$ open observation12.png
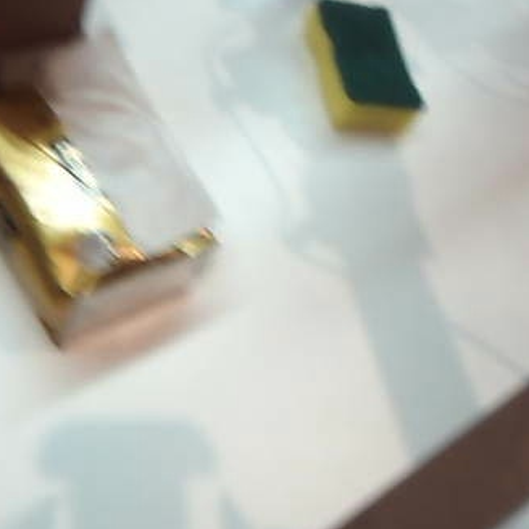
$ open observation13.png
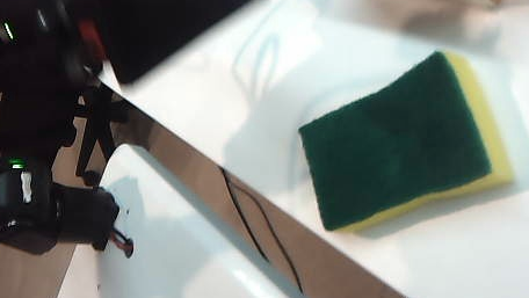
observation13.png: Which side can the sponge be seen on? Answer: right
